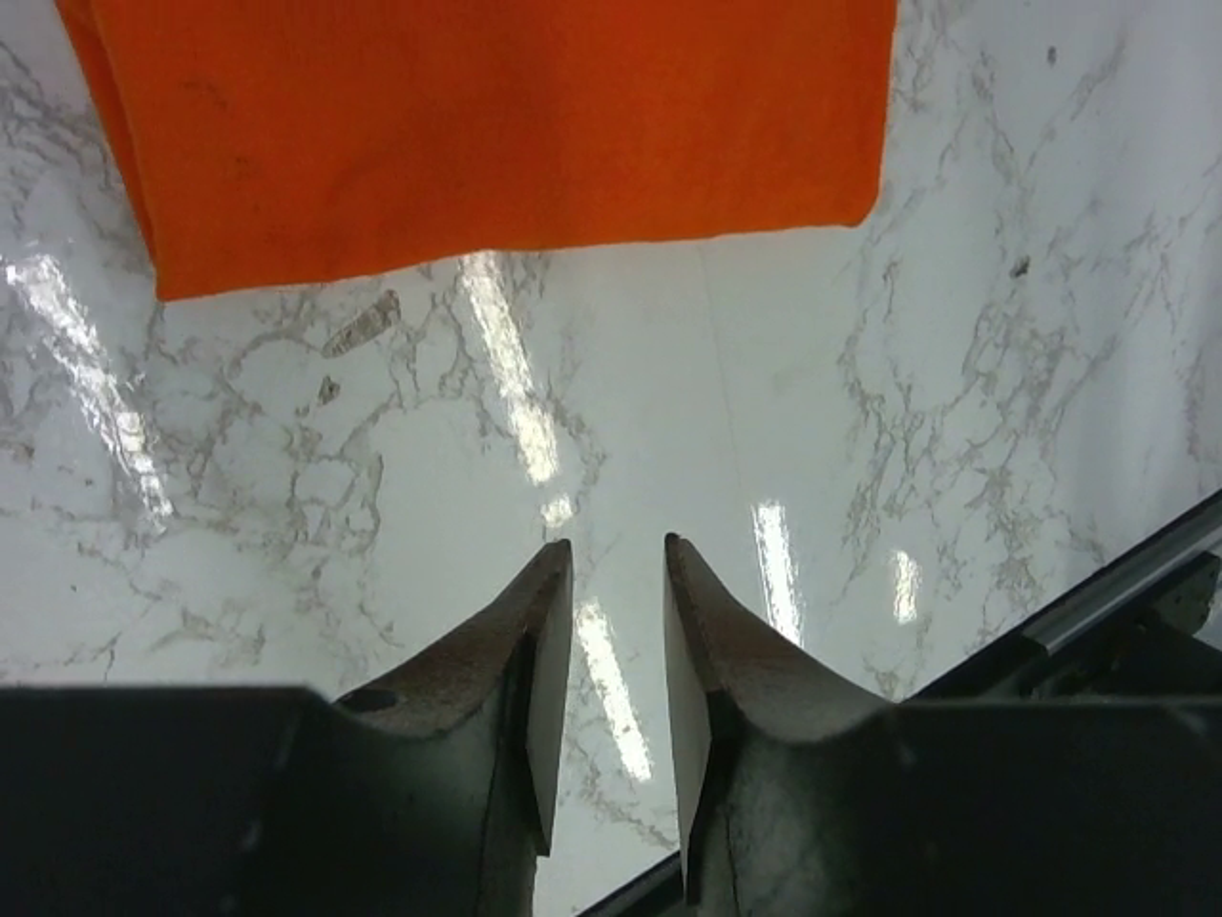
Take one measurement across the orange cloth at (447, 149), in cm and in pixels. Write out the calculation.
Actual size ≈ 22.0 cm
Endpoints: (113, 149), (881, 149)
Size in pixels = 881 - 113 = 768 px
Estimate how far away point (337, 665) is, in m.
0.248
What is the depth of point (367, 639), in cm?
24.9
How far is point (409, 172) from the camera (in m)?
0.195
